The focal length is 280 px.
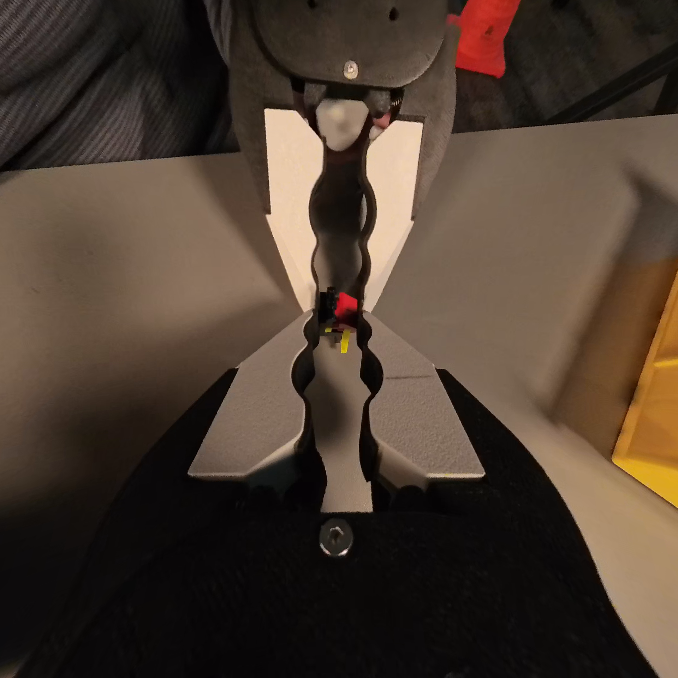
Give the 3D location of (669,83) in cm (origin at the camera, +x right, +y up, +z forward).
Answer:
(117.3, 90.7, 100.9)

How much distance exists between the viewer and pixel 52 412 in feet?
0.49

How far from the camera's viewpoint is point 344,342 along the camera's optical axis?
0.519 ft

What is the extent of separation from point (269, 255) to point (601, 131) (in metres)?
0.31

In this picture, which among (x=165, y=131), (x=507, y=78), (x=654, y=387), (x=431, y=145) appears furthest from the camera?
(x=507, y=78)

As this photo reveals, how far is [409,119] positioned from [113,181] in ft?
0.61

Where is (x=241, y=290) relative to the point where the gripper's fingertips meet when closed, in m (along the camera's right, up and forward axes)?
(-0.060, 0.017, 0.024)

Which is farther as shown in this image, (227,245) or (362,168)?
(227,245)

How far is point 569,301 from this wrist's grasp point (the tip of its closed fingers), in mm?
173

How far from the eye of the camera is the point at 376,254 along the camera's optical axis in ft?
0.48

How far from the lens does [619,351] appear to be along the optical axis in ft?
0.65

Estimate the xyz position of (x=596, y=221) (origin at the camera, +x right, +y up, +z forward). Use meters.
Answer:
(0.204, 0.093, 0.225)

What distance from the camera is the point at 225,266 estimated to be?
180mm

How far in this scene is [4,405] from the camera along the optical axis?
14.6 cm

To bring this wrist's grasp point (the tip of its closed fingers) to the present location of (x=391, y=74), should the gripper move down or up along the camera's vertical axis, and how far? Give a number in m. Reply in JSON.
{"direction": "up", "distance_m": 0.092}

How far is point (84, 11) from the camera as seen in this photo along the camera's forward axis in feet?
0.47

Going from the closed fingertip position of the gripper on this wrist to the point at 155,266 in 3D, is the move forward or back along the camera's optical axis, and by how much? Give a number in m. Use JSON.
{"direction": "forward", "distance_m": 0.021}

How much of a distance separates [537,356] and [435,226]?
0.374ft

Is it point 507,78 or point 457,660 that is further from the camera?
point 507,78

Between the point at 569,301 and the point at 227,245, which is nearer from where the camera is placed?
the point at 227,245

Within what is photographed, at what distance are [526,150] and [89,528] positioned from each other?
383 millimetres

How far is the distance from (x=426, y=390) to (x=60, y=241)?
0.22 m

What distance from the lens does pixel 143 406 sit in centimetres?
15.4

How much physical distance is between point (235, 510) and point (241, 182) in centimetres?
20.4

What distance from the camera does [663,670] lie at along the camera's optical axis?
152 millimetres

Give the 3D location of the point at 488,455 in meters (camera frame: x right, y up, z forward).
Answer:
(0.036, -0.028, 0.068)

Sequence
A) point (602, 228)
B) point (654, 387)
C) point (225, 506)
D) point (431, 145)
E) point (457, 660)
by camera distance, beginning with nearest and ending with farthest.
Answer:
point (457, 660)
point (225, 506)
point (431, 145)
point (654, 387)
point (602, 228)
